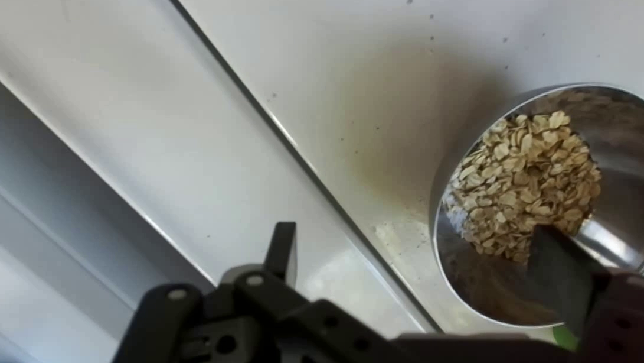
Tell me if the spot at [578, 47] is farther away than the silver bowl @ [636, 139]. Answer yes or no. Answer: Yes
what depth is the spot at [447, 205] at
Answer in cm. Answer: About 24 centimeters
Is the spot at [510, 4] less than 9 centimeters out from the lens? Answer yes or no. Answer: No
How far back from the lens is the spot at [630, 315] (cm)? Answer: About 9 centimeters
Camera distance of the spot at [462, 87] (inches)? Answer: About 9 inches
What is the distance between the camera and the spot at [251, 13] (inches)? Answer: About 8 inches
